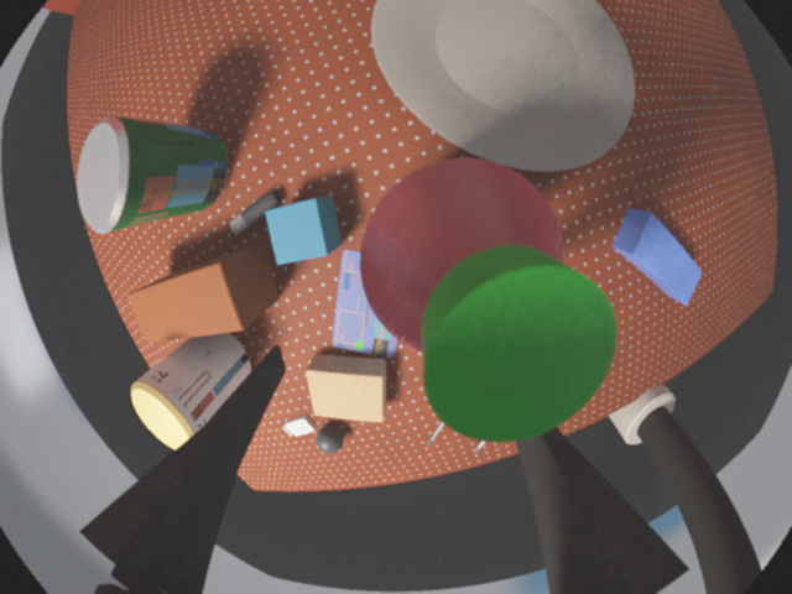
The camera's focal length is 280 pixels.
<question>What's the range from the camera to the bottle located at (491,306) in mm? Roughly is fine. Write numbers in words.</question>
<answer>thirty-two millimetres</answer>
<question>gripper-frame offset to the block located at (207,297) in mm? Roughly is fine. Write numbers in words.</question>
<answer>one hundred twenty-five millimetres to the left / seventeen millimetres up / thirty-five millimetres forward</answer>
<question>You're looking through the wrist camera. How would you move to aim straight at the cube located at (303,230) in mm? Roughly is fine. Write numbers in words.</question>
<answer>fifty-five millimetres to the left / fifty-four millimetres up</answer>
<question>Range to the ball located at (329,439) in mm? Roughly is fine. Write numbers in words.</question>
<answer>two hundred fifty-five millimetres</answer>
